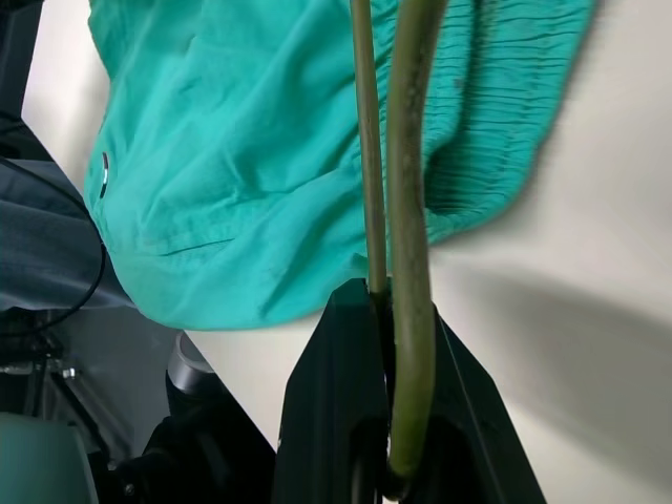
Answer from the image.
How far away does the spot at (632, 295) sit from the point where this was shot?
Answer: 11.5cm
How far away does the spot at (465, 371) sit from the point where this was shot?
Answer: 6.7cm
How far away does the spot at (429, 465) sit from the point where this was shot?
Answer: 6.0cm
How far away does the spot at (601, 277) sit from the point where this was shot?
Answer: 11.9cm
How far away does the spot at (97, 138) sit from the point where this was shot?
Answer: 33.2cm
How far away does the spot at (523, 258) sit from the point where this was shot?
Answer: 13.0cm
